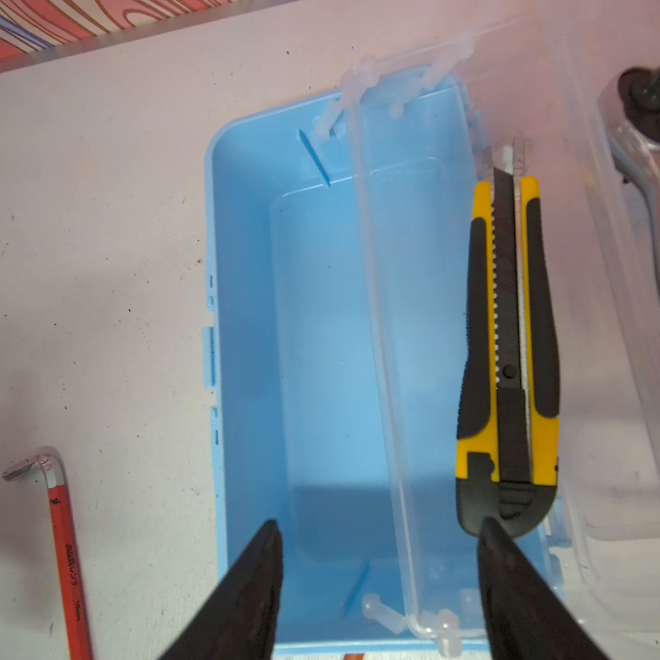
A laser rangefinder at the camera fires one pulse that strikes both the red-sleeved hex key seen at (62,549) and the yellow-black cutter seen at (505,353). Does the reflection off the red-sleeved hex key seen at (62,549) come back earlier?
no
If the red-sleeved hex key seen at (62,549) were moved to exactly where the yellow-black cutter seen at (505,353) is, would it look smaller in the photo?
no
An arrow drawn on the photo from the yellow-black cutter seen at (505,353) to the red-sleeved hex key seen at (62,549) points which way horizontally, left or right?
left
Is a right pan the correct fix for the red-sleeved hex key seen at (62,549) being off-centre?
no
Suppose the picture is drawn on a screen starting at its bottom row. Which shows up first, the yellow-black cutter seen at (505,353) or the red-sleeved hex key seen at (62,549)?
the red-sleeved hex key
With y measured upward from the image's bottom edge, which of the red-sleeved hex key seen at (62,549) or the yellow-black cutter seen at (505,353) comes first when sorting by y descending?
the yellow-black cutter
